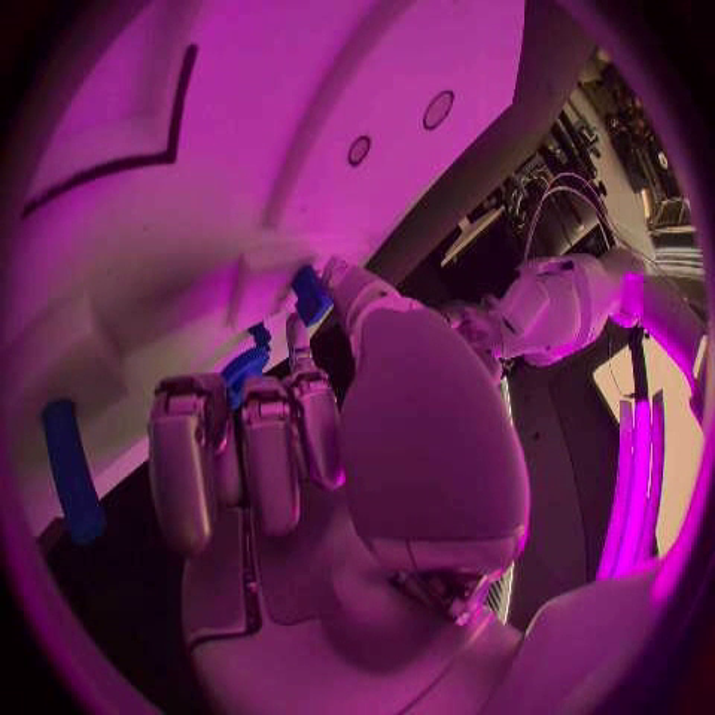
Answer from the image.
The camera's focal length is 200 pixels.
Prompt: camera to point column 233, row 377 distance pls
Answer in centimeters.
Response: Approximately 16.1 centimeters.

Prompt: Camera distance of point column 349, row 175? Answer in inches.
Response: Approximately 3.1 inches.

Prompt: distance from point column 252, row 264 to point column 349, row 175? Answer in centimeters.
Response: Approximately 5.6 centimeters.

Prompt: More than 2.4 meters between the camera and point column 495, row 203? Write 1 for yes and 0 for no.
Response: 0

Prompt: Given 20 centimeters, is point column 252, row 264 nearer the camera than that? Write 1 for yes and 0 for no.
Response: 1

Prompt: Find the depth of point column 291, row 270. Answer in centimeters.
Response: Approximately 11.5 centimeters.

